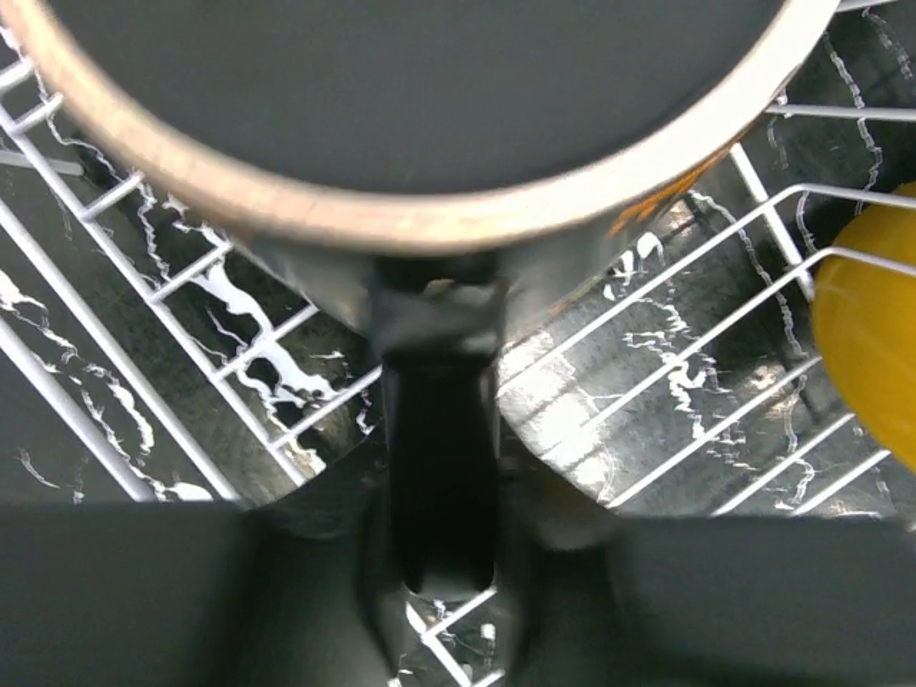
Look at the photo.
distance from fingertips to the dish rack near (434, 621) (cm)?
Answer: 11.4 centimeters
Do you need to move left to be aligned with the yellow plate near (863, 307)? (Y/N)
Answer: N
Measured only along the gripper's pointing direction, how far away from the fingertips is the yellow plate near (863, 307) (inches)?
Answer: 1.8 inches
